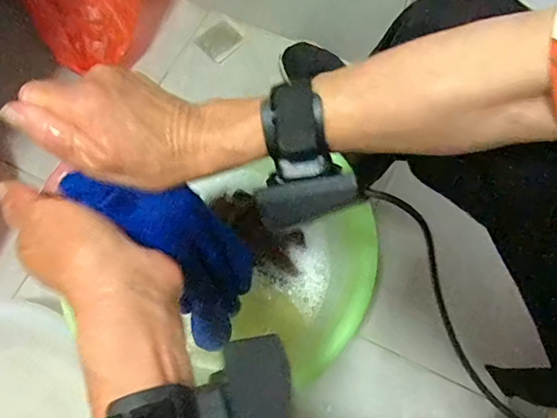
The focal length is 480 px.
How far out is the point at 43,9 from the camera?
713 mm

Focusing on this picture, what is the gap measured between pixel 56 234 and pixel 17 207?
0.121 feet

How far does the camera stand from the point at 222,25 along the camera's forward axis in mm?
827

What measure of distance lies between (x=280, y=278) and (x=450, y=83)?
43.5 centimetres

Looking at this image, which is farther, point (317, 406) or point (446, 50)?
point (317, 406)

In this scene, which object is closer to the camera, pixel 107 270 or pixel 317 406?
pixel 107 270

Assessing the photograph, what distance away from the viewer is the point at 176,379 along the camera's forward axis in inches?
9.06

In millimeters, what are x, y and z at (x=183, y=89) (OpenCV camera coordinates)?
(-155, -196, 794)

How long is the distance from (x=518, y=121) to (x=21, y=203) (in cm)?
26.9

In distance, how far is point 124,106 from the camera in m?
0.281

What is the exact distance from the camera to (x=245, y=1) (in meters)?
0.764

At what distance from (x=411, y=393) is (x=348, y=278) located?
0.557 feet

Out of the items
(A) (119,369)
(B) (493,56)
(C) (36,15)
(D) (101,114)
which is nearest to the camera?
(A) (119,369)

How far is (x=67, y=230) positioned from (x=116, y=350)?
67 millimetres

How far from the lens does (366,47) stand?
2.432 feet

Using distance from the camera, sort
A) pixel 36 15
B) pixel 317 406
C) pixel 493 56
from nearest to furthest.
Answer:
pixel 493 56, pixel 317 406, pixel 36 15

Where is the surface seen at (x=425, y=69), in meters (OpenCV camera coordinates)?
(0.078, -0.074, 0.256)

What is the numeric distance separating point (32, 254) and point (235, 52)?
636mm

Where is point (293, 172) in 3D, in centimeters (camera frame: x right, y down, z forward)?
(0.9, -2.2, 30.0)

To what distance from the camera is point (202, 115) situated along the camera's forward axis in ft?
0.986

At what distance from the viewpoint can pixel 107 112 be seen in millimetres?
275

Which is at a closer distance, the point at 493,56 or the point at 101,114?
the point at 493,56

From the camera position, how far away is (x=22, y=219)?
254 millimetres
